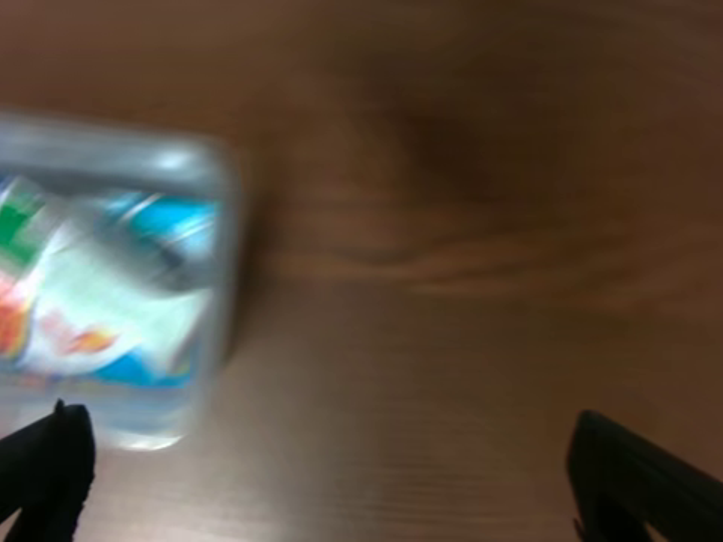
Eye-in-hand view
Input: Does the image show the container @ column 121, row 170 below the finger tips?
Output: No
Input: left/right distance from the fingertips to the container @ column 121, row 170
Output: Left by 0.134 metres
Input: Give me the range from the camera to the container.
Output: 0.309 metres
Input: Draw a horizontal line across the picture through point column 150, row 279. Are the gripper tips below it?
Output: Yes
